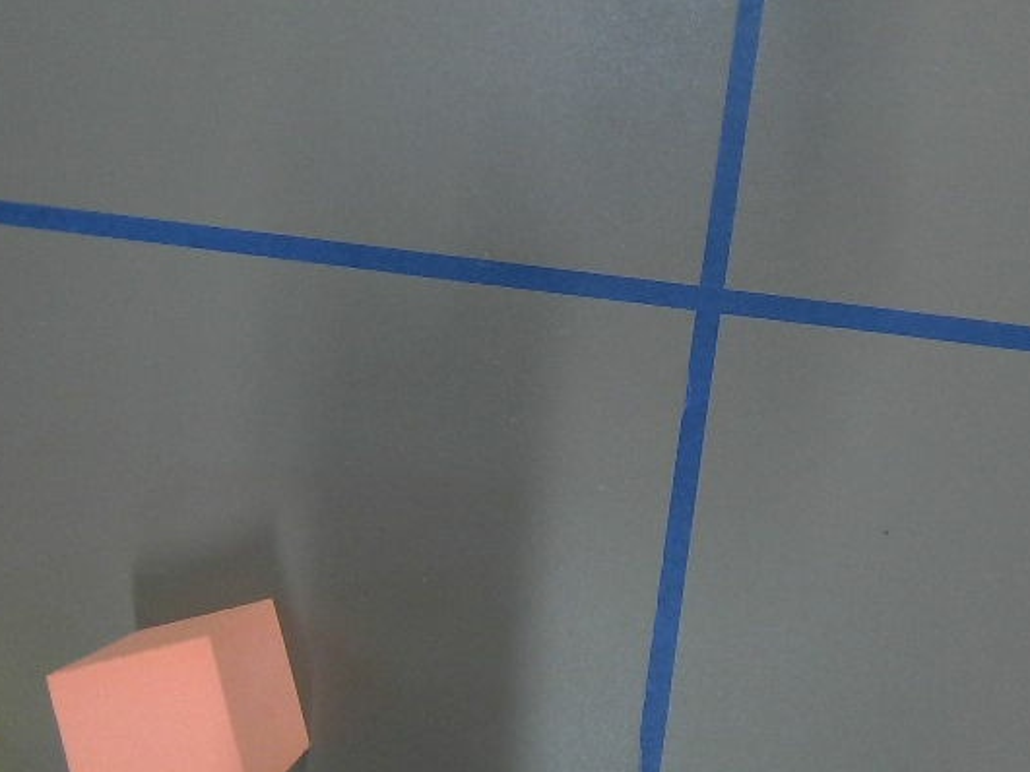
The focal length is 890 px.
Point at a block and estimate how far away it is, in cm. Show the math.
Pixel: (181, 718)
Endpoints: (66, 752), (298, 694)
Size in pixels = √((298 − 66)² + (752 − 694)²) = 239 px
True size ≈ 8.3 cm
Distance from the camera = focal length × true size ÷ size in pixels = 890 × 8.3 ÷ 239 = 30.9 cm
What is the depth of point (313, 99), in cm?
37.2
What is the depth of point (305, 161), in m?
0.371
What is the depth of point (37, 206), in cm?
37.6
